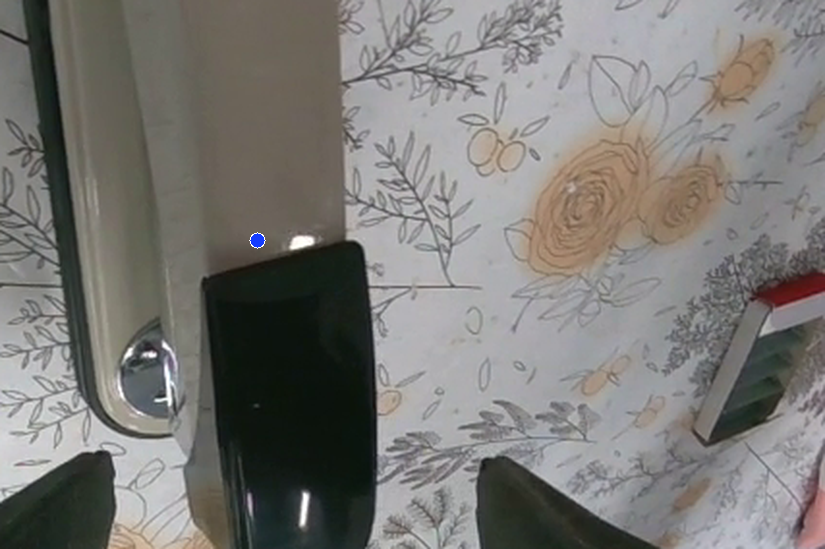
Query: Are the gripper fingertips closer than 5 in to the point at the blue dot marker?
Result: yes
